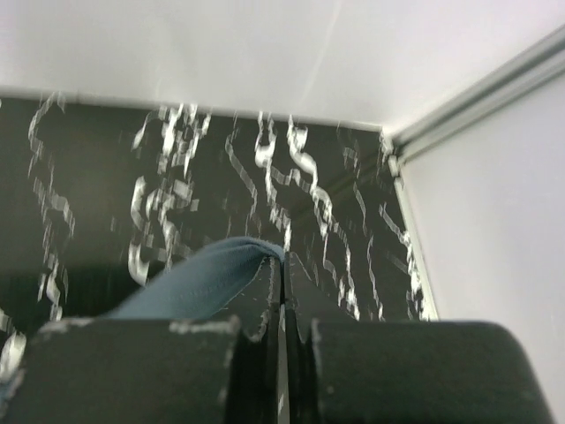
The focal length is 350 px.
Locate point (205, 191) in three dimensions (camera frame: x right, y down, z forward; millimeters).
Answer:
(-69, -21, 294)

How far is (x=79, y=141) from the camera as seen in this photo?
0.261 m

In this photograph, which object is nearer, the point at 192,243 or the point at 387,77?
the point at 192,243

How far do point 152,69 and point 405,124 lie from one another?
11.62 inches

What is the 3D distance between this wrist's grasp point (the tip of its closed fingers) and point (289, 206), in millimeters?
181

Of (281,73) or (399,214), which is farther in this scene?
(399,214)

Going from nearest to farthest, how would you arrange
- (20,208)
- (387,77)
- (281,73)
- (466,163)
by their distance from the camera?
(20,208) → (281,73) → (387,77) → (466,163)

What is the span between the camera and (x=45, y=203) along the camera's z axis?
9.42 inches

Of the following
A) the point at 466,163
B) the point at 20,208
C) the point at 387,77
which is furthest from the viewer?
the point at 466,163

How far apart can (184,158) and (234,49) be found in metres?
0.098

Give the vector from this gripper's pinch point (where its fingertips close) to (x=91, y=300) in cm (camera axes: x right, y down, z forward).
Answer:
(-13.2, 3.9, 8.6)

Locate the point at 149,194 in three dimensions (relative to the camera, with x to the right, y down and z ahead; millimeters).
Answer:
(-108, -17, 273)

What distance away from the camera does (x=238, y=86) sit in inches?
11.56

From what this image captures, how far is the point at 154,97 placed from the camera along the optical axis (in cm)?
28.9

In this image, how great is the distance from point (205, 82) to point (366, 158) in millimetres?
197

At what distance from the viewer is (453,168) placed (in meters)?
0.398

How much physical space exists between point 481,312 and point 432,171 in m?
0.170

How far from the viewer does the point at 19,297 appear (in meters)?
0.218

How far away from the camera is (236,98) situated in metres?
0.311

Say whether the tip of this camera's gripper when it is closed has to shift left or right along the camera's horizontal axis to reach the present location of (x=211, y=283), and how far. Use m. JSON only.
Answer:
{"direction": "left", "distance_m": 0.033}

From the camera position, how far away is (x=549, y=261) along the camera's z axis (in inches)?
12.45

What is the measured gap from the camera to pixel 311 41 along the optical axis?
0.255 m

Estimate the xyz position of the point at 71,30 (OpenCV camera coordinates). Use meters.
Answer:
(-0.132, -0.115, 0.211)

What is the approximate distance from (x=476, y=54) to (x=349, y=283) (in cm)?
23.5

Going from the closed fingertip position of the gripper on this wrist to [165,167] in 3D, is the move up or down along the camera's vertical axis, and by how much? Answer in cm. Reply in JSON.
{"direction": "up", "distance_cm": 5.9}

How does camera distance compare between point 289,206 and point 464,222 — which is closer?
point 289,206

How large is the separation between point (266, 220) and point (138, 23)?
17.5 cm
